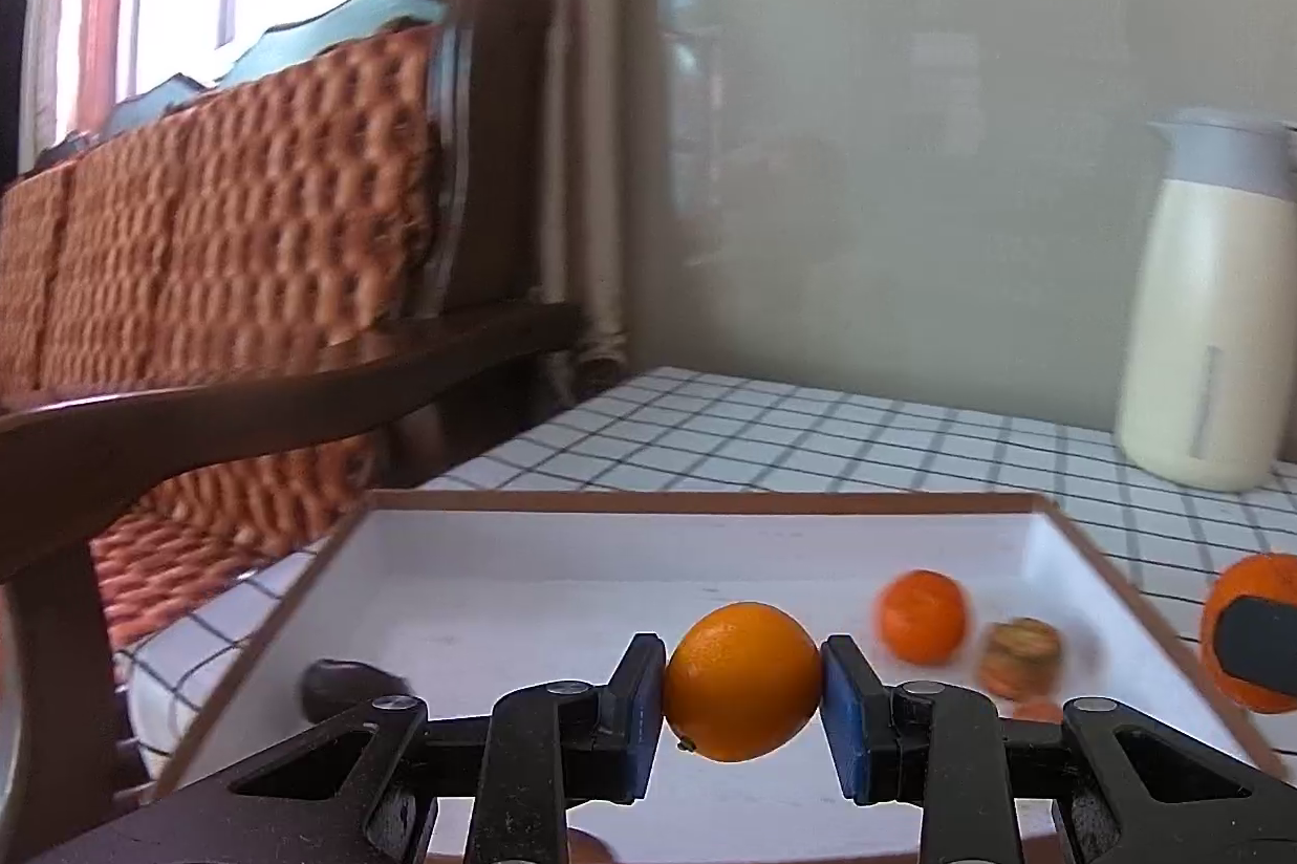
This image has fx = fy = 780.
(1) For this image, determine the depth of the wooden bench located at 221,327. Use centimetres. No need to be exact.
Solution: 70 cm
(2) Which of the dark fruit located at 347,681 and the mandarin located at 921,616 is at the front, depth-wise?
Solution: the dark fruit
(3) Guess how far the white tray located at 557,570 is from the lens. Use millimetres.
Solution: 359 mm
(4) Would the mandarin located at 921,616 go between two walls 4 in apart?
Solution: yep
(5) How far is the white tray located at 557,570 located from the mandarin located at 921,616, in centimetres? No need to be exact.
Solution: 17 cm
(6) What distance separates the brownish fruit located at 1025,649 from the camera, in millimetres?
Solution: 284 mm
